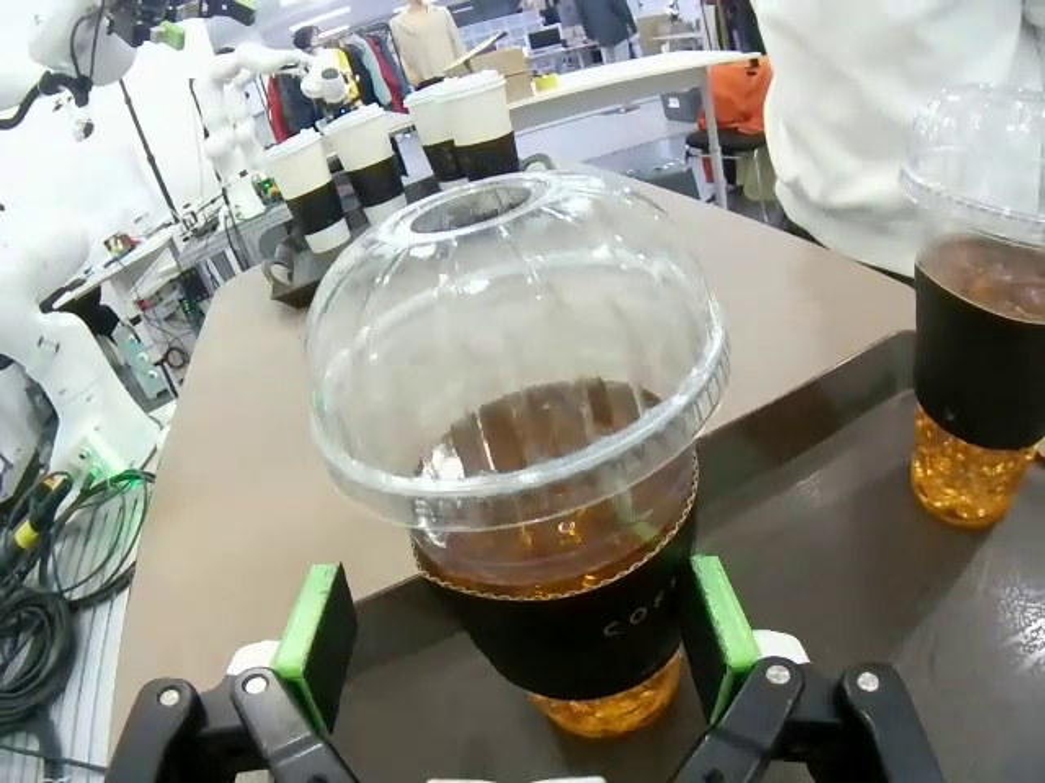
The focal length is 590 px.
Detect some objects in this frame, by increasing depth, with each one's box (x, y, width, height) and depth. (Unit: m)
dark brown serving tray: [335, 333, 710, 450]; 0.248 m
white paper coffee cup: [444, 70, 77, 111]; 0.634 m
white paper coffee cup: [261, 129, 90, 124]; 0.702 m
white paper coffee cup: [403, 78, 64, 111]; 0.719 m
white paper coffee cup: [325, 106, 82, 119]; 0.724 m
dark brown serving tray: [263, 176, 176, 134]; 0.741 m
cardboard box: [446, 47, 88, 56]; 1.668 m
orange bag: [710, 57, 62, 77]; 2.400 m
cardboard box: [635, 13, 38, 42]; 5.426 m
computer monitor: [527, 24, 36, 27]; 5.637 m

